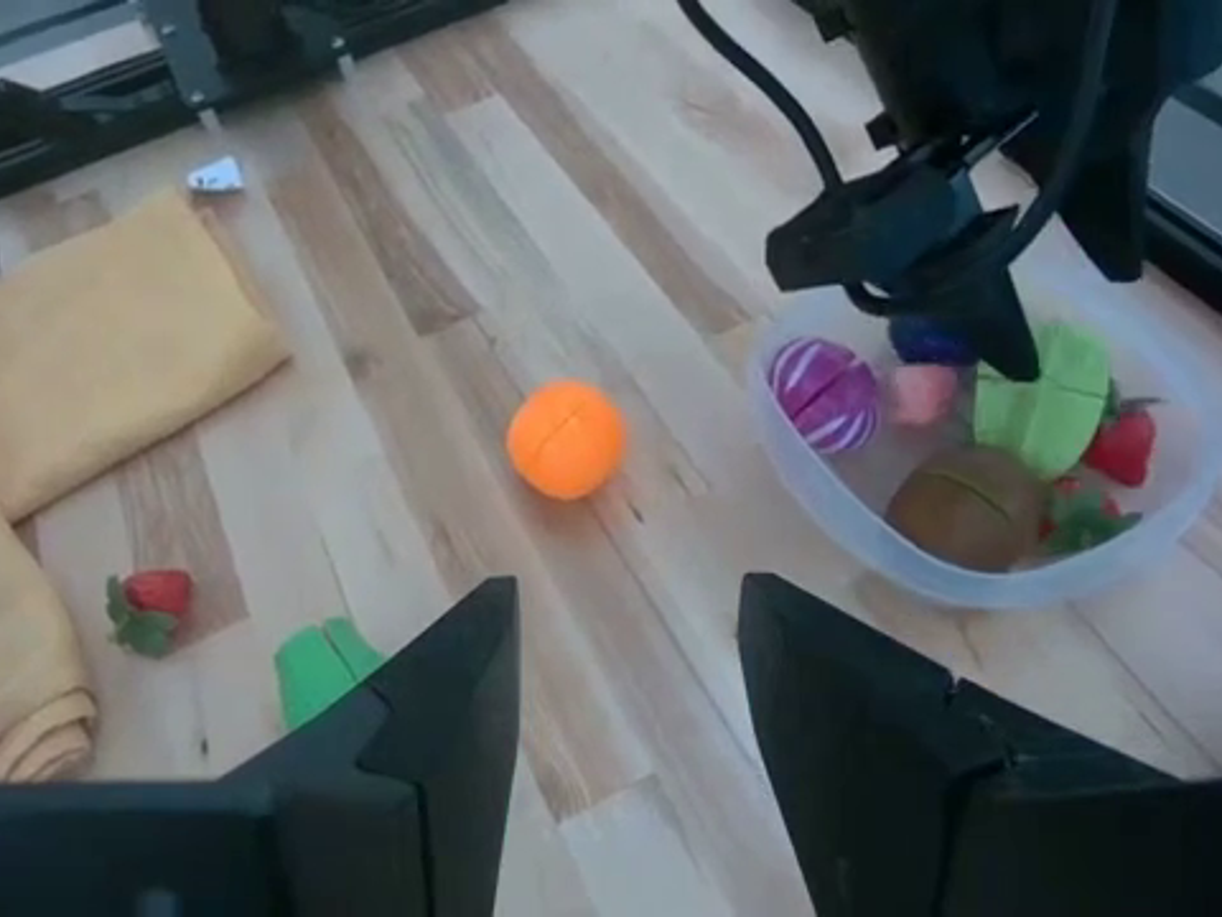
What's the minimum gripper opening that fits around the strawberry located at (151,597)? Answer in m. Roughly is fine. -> About 0.03 meters.
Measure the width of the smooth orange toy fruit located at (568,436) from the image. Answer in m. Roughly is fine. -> About 0.05 meters.
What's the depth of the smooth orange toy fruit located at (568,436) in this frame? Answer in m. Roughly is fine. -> About 0.36 meters.
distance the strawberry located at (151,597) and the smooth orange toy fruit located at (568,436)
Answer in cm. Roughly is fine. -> About 20 centimeters.
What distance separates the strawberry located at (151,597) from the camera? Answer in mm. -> About 364 millimeters.
